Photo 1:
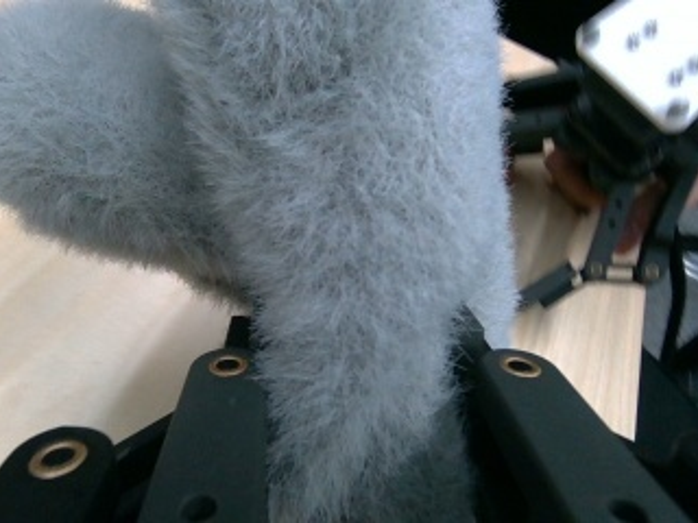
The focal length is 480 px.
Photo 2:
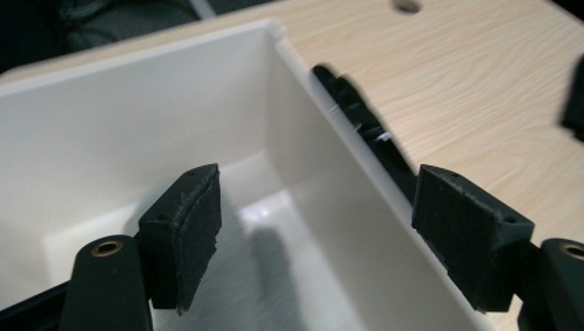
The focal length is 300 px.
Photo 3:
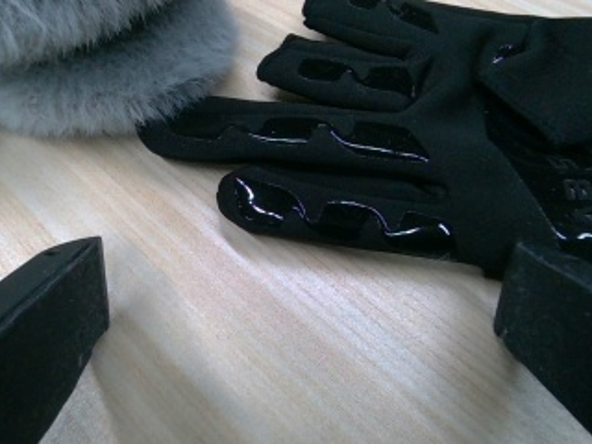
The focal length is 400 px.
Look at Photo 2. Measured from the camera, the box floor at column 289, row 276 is 26cm away.
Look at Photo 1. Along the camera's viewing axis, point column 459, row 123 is 7cm out.
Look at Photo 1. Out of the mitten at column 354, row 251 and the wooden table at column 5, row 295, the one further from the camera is the wooden table.
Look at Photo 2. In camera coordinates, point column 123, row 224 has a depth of 27cm.
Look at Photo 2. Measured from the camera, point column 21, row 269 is 22cm away.
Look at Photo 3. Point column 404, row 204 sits 10cm from the camera.
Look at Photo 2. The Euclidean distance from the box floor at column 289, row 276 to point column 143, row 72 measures 19cm.
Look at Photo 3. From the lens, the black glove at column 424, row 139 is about 11cm away.
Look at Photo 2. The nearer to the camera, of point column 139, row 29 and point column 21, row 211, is point column 21, row 211.
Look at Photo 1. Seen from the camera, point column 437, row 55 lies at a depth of 7cm.
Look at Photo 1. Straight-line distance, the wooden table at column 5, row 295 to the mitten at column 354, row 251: 19cm.
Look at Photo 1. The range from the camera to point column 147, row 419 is 19cm.
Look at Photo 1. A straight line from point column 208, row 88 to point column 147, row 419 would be 16cm long.
